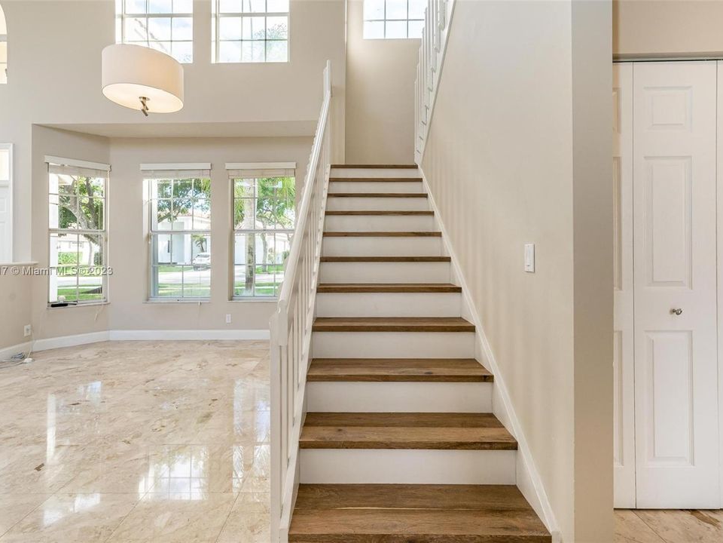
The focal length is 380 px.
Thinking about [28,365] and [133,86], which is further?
[28,365]

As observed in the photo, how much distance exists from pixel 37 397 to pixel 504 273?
3.90 meters

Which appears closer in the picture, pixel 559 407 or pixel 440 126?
pixel 559 407

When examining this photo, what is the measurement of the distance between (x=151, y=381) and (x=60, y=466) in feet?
4.87

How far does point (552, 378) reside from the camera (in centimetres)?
146

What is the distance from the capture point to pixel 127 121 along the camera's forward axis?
4.66 metres

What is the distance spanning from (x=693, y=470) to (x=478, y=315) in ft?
3.83

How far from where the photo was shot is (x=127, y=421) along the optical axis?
2762 mm

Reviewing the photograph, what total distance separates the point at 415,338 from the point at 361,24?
5159 mm

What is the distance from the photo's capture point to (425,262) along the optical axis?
112 inches

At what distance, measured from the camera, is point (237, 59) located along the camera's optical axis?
16.3 feet

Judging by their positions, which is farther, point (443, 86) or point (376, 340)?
point (443, 86)

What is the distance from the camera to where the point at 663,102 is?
179 centimetres

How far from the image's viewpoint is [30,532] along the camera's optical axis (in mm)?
1665

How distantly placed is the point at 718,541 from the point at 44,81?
7.05m

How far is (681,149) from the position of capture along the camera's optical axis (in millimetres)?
1793

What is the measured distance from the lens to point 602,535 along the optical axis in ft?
4.36

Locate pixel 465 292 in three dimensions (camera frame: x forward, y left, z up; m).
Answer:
(2.47, -0.67, -0.14)

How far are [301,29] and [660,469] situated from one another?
530 centimetres

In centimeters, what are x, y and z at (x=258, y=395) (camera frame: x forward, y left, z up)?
(326, 88, -106)

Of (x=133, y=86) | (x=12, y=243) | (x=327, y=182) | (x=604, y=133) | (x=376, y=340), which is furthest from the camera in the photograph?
(x=12, y=243)

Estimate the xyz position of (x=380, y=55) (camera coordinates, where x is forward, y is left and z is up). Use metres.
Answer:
(5.56, -0.28, 3.12)

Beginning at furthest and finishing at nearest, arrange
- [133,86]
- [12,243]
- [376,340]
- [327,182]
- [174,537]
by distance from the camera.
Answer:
[12,243]
[327,182]
[133,86]
[376,340]
[174,537]
